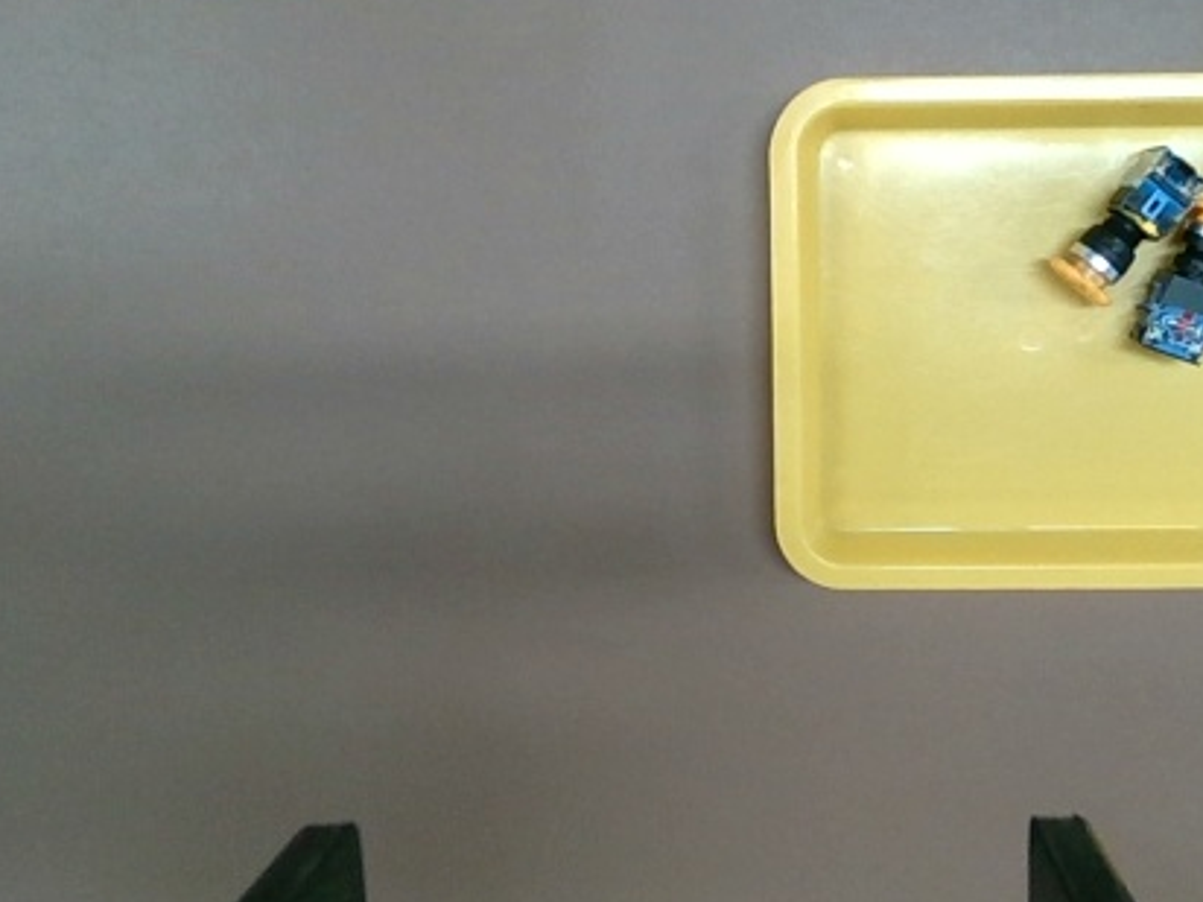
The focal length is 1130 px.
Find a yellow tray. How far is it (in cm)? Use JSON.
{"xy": [944, 427], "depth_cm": 61.5}
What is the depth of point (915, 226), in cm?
59.4
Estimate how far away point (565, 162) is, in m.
0.593
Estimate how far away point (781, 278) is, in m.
0.584
